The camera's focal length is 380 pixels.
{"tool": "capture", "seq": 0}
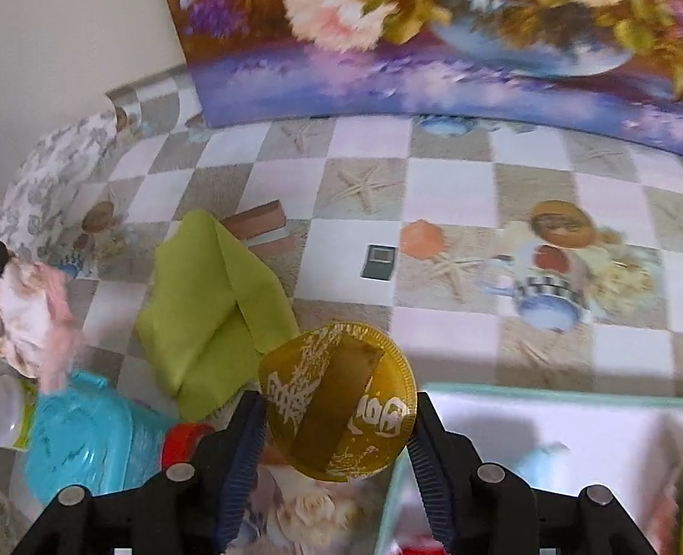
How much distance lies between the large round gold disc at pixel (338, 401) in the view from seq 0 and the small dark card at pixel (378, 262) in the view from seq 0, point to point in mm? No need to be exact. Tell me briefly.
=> 153 mm or so.
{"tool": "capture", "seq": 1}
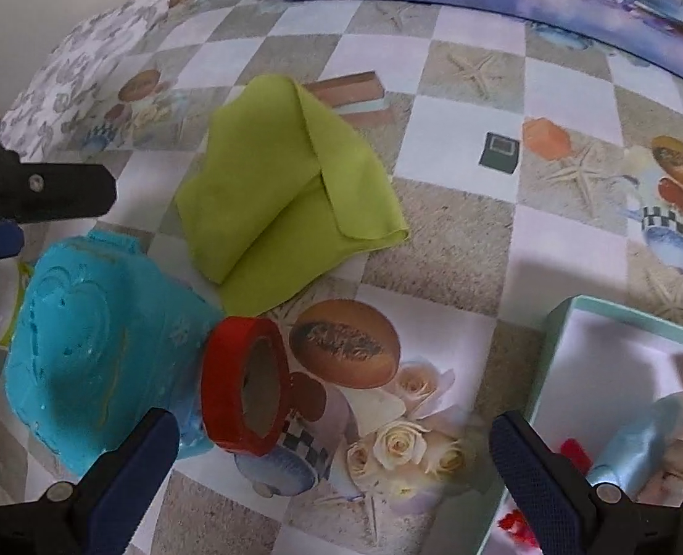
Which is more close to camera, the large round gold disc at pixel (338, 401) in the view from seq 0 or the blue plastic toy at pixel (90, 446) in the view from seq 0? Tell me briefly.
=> Looks like the large round gold disc.
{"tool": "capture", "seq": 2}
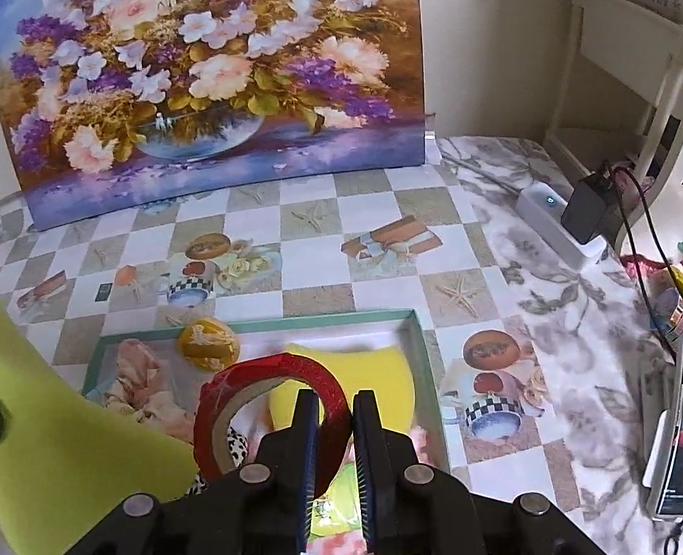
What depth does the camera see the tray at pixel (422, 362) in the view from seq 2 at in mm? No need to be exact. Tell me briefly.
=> I'd estimate 287 mm.
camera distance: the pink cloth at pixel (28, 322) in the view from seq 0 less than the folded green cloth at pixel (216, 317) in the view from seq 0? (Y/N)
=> Y.
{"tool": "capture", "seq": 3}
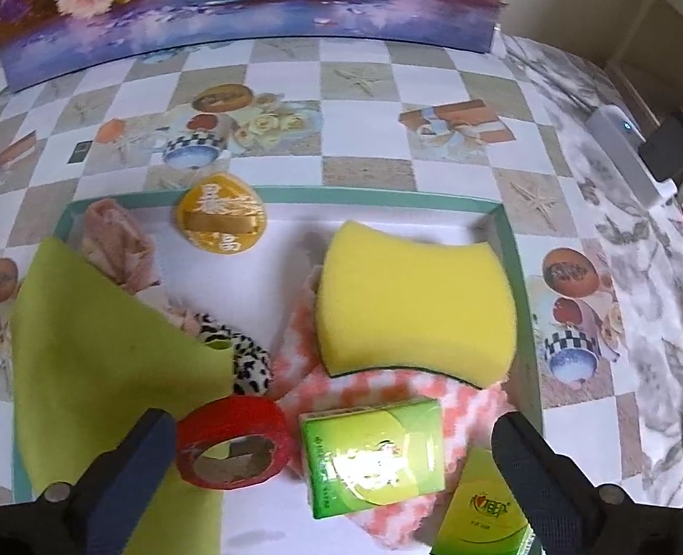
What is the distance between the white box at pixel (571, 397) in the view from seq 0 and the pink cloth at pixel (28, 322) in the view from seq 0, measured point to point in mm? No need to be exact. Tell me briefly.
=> My estimate is 258 mm.
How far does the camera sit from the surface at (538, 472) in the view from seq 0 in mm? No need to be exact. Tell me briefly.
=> It's about 142 mm away.
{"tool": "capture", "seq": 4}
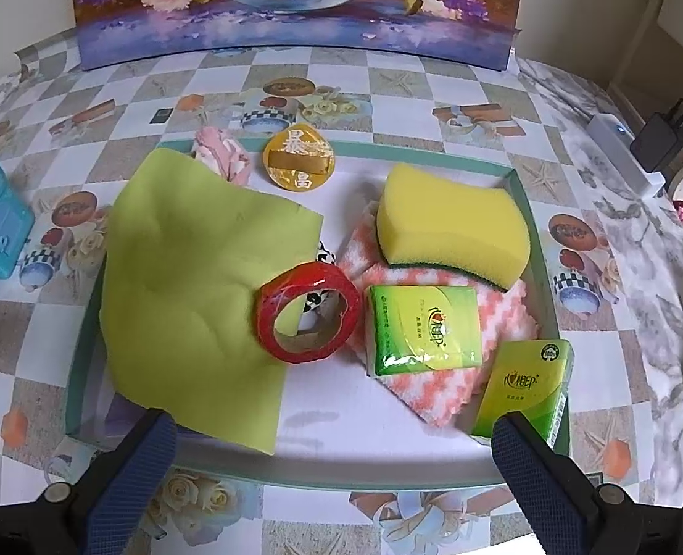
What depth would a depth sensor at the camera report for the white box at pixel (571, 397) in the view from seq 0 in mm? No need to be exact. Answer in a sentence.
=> The white box at pixel (571, 397) in the view from seq 0 sits about 162 mm away.
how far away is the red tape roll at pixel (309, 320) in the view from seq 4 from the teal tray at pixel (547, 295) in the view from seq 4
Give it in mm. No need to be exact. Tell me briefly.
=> About 157 mm.
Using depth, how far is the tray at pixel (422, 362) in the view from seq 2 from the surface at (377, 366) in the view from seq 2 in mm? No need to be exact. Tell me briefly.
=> About 47 mm.
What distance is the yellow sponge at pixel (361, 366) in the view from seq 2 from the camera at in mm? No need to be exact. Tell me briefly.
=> Roughly 259 mm.
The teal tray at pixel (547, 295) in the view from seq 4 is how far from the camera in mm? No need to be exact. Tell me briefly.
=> Maybe 224 mm.
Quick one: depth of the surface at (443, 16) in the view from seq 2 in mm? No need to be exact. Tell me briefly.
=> I'd say 415 mm.
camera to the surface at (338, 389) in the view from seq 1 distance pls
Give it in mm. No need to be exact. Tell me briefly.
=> Close to 166 mm.
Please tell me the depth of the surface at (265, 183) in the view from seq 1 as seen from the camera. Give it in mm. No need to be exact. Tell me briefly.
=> Looks like 196 mm.
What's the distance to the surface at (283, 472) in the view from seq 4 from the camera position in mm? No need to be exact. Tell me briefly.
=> I'd estimate 186 mm.
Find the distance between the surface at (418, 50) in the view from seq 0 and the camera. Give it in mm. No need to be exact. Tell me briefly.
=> Close to 259 mm.
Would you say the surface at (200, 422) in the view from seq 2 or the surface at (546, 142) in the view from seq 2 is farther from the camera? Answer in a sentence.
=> That would be the surface at (546, 142) in the view from seq 2.
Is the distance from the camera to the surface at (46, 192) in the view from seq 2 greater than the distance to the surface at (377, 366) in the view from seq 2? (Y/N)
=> Y.
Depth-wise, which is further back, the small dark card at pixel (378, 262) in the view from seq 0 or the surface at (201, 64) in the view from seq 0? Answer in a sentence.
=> The surface at (201, 64) in the view from seq 0 is farther.
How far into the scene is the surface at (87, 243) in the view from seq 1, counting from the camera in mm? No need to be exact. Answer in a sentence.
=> The camera is 118 mm from the surface at (87, 243) in the view from seq 1.
